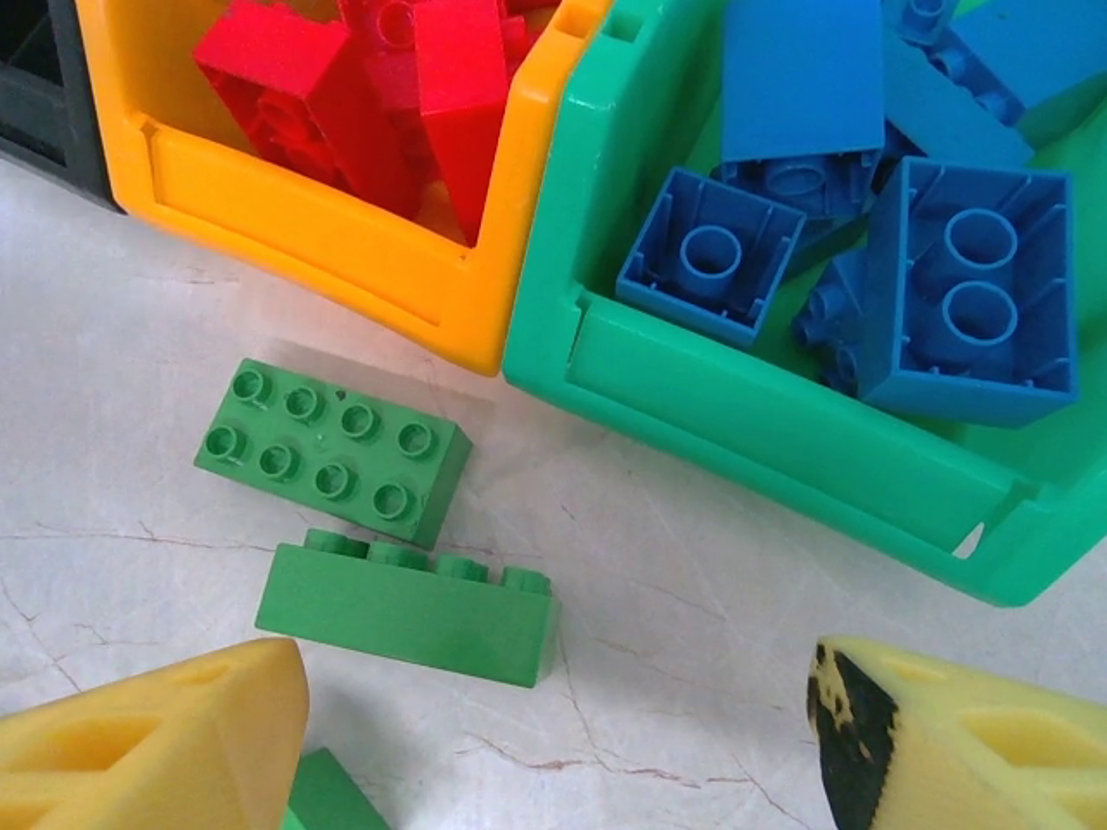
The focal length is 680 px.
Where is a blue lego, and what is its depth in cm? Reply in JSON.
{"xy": [713, 249], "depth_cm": 15.3}
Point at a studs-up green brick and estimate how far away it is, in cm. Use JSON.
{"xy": [364, 459], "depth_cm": 17.0}
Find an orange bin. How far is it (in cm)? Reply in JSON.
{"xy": [185, 172], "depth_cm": 17.1}
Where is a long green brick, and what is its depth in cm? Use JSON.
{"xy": [324, 803], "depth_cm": 14.8}
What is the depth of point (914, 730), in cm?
6.7
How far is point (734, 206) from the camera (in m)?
0.153
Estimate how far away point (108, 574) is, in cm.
18.8
